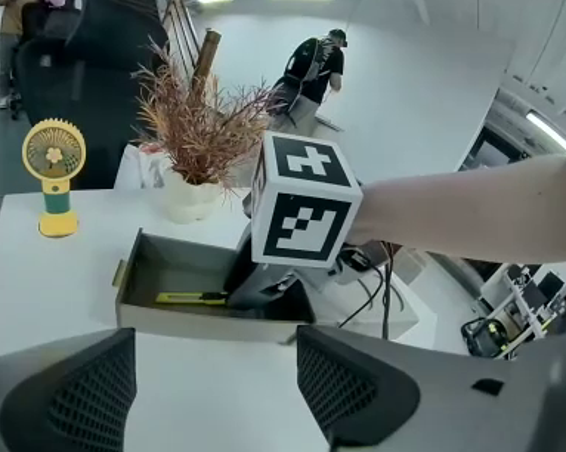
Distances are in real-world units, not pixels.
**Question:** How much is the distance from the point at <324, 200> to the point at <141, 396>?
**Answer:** Straight line: 22.8 centimeters.

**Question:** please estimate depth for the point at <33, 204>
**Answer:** Looks like 21.4 centimeters.

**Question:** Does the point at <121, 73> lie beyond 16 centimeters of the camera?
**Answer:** yes

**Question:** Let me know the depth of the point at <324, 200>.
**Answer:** Looks like 13.5 centimeters.

